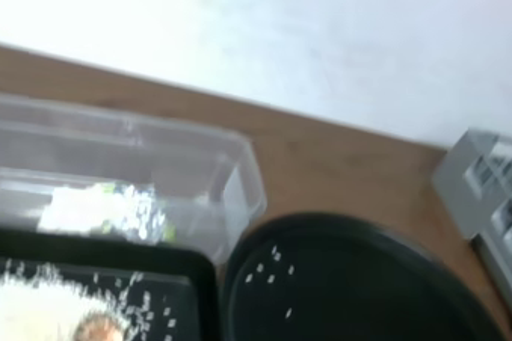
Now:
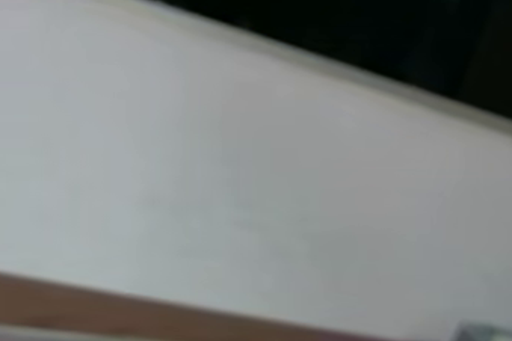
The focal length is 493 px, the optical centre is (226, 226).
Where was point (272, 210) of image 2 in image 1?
[309, 12]
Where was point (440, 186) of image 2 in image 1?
out of view
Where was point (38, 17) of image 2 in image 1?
out of view
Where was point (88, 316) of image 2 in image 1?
[145, 101]
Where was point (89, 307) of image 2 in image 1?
[145, 94]
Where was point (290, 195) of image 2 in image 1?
out of view
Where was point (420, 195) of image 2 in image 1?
[456, 3]
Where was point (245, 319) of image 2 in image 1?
[277, 112]
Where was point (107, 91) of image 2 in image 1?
out of view
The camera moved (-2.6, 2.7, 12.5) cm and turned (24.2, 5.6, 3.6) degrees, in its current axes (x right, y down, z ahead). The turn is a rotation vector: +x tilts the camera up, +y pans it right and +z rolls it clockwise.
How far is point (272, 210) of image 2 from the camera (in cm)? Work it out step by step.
Same point in image 1: (309, 12)
Lens distortion: small
Without the rotation = (309, 12) rotated by (-24.2, -5.6, -3.6) degrees = (249, 231)
Parallax in x = 249 - 272 = -23 px
Pixels from centre = 249 - 226 = 23 px
Depth = (focal length · move right - pixels from centre · move ahead) / parallax = (493 · (-2.6) - 23 · 12.5) / (-23) = (-1281.8 - 287.5) / (-23) = -1569.3 / (-23) = 68.2 cm
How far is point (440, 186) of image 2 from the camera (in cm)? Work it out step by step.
Same point in image 1: out of view, so can't triangulate
Estimated depth ≈ 72.0 cm
